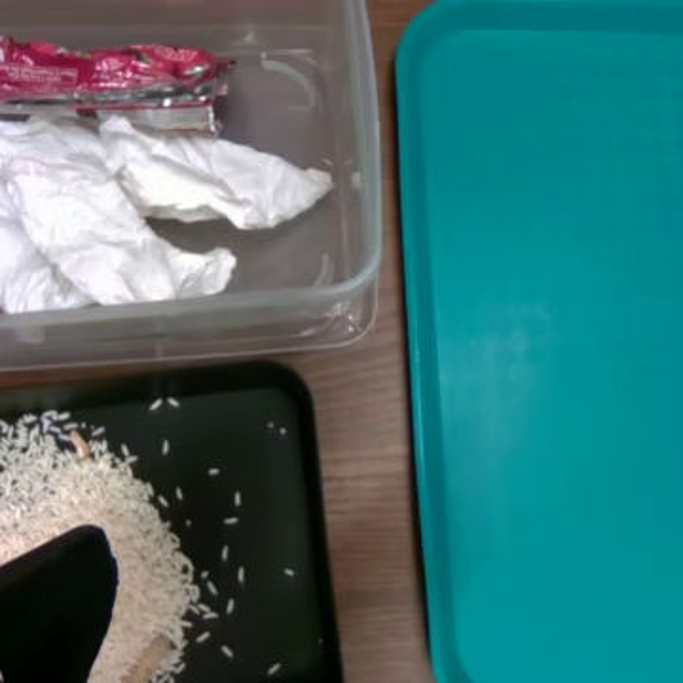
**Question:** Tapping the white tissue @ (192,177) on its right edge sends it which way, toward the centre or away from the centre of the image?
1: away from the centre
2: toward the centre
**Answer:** 1

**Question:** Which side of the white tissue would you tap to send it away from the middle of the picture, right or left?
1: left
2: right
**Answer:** 2

